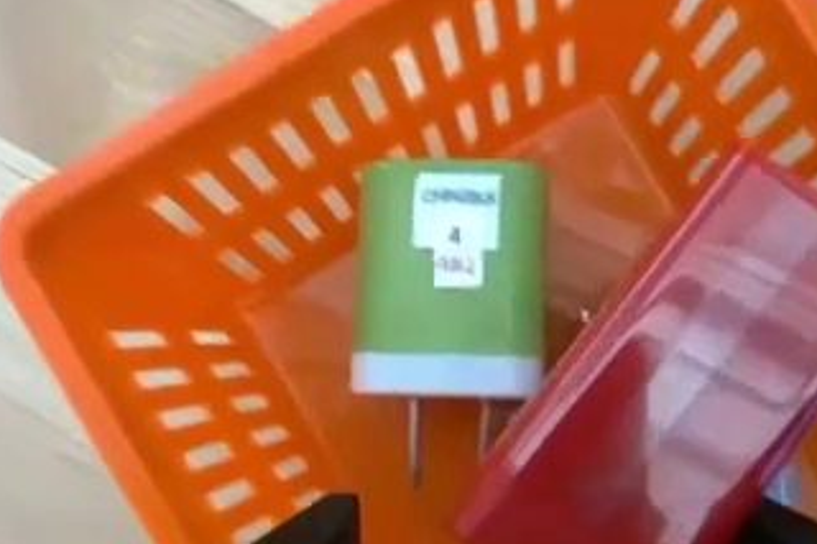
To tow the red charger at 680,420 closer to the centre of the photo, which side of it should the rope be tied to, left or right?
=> left
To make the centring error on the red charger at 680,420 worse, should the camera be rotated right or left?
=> left
